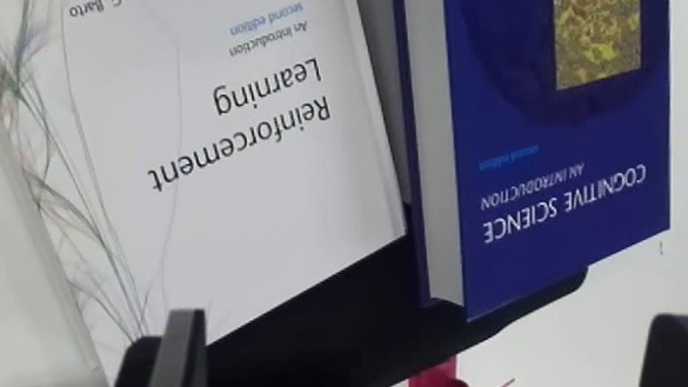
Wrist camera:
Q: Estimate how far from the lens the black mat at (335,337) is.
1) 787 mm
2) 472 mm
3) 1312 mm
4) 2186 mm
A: 2
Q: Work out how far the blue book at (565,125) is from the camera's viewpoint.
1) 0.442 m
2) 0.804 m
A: 1
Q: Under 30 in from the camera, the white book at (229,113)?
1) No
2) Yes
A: 2
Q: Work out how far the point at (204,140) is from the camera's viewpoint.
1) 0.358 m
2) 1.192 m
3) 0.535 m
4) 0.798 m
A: 1
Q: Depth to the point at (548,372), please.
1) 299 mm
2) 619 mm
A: 2
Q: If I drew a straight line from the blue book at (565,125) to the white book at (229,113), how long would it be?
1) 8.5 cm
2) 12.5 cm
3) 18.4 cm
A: 3
